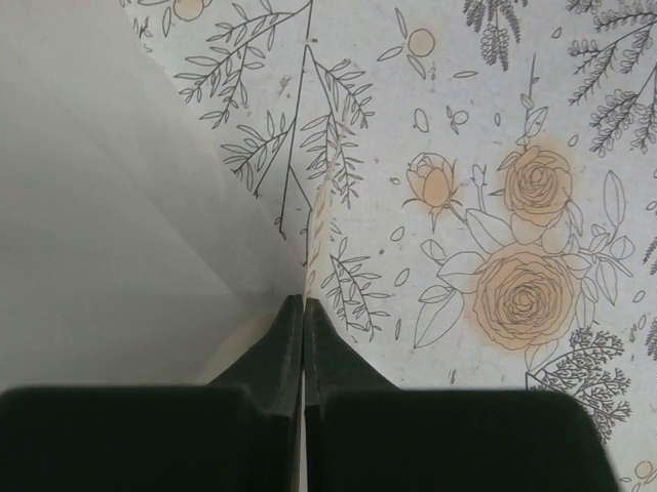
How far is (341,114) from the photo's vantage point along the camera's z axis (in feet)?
0.49

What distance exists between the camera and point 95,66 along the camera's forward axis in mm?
134

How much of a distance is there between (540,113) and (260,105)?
9.8 cm

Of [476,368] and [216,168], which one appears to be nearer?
[216,168]

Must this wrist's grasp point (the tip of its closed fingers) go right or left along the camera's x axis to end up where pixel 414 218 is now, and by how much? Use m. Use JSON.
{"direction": "right", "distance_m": 0.037}

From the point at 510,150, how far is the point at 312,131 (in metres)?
0.07

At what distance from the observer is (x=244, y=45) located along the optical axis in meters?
0.14

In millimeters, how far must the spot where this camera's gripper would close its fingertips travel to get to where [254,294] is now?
19

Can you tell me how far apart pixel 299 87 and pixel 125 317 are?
95mm

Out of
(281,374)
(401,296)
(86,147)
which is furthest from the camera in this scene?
(401,296)

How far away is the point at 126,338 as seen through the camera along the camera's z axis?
144mm

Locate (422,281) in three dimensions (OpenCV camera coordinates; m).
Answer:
(0.033, 0.013, 0.159)

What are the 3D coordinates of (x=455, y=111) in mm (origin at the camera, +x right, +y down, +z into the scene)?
(44, -47, 154)

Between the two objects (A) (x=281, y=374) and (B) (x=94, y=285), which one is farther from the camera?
(B) (x=94, y=285)

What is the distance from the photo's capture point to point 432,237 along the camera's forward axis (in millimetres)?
158

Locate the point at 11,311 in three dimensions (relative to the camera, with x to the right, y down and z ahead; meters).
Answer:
(-0.101, 0.021, 0.136)

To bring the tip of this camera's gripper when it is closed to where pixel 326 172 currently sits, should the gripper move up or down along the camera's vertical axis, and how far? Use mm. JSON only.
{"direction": "up", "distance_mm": 45}

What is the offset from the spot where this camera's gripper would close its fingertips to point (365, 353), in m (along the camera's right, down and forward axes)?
(0.021, 0.018, 0.010)

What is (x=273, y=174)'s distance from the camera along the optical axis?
14.8 centimetres

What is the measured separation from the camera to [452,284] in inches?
6.32

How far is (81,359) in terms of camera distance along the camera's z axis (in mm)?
142

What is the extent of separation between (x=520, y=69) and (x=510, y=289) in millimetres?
78

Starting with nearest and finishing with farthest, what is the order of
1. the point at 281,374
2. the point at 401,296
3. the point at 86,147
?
the point at 281,374 < the point at 86,147 < the point at 401,296

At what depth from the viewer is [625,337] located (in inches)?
6.78

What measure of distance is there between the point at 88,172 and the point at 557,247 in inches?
6.46

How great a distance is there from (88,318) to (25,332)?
0.02 meters
